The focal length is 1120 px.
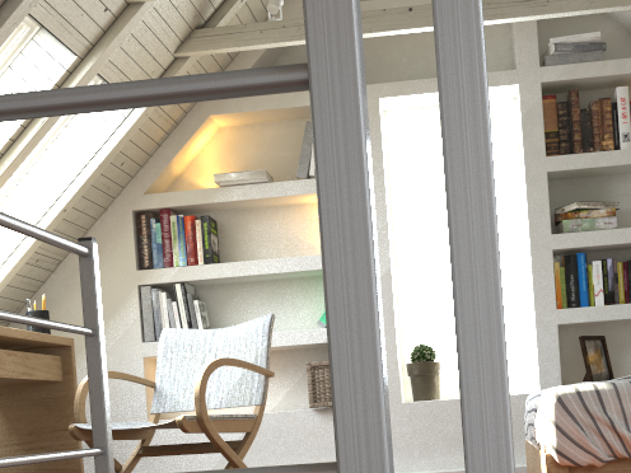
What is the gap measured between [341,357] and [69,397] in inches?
158

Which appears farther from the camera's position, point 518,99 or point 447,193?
point 518,99

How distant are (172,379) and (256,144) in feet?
4.99

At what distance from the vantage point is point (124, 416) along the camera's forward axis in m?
4.98

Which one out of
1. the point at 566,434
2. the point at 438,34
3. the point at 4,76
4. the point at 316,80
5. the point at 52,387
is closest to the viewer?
the point at 316,80

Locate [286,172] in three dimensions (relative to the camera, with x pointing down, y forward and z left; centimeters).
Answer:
(-28, 524, 13)

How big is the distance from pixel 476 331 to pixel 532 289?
13.7 feet

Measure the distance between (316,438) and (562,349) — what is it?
1171mm

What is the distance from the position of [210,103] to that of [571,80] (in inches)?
61.8

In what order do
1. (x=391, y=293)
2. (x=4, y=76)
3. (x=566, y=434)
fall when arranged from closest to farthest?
(x=566, y=434), (x=4, y=76), (x=391, y=293)

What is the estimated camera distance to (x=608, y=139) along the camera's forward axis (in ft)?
16.0

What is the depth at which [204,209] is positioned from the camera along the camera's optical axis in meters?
5.19

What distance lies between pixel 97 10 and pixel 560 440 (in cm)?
213

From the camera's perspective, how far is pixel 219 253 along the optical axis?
5.23 metres

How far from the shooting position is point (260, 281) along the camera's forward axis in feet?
17.0

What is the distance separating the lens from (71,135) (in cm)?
467

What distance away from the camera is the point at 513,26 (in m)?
5.06

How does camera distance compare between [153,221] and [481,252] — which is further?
[153,221]

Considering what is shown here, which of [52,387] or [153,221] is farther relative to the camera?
[153,221]

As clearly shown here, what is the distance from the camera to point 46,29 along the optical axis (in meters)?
3.77

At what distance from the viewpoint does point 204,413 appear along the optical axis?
3.52m

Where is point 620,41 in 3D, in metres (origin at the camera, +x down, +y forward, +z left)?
(-0.85, 5.11, -1.35)

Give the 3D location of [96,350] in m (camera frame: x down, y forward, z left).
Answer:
(0.24, 2.37, 0.46)
